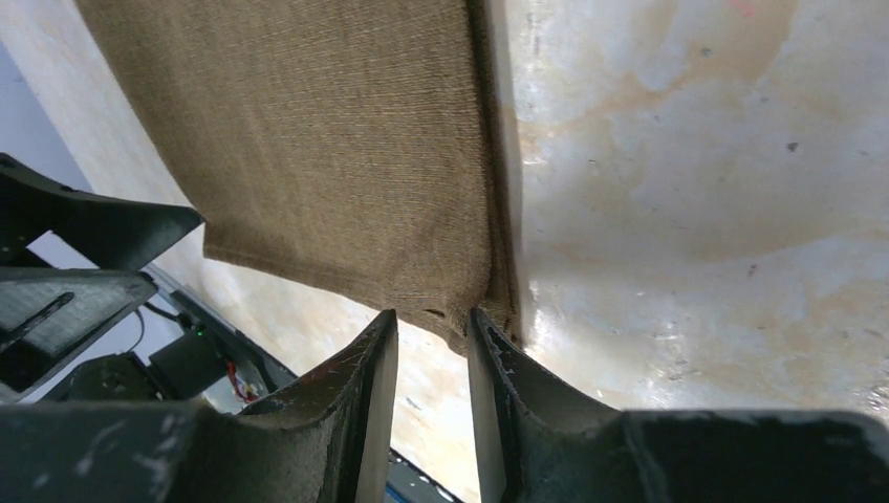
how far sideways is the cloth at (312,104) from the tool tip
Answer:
Estimate: 1.8 in left.
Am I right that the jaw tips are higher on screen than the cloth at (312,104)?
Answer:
No.
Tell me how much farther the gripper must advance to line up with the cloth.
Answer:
Approximately 2.9 in.
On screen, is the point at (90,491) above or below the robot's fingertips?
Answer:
In the frame, the point at (90,491) is below the robot's fingertips.
